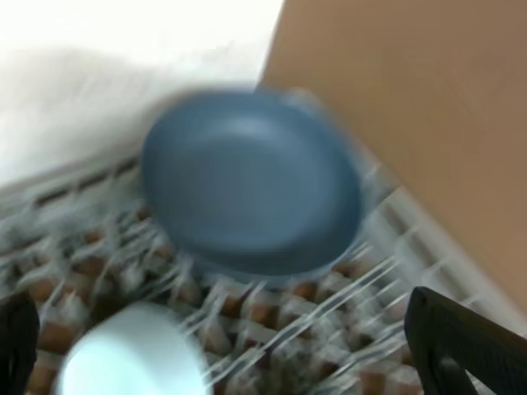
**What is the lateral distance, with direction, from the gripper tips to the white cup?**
Left by 5.4 centimetres

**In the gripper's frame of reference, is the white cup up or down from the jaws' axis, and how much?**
Down by 14.4 centimetres

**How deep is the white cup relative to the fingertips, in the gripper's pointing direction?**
~11.2 centimetres

